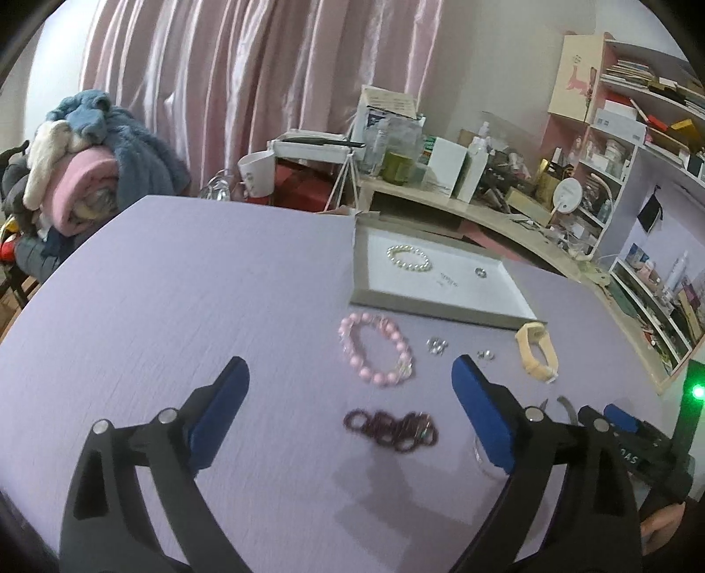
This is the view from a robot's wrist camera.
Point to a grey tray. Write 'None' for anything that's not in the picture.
(x=365, y=300)
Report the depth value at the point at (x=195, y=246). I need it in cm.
The range from the camera to the point at (x=195, y=246) is 33.1 centimeters.
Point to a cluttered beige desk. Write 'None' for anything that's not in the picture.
(x=484, y=211)
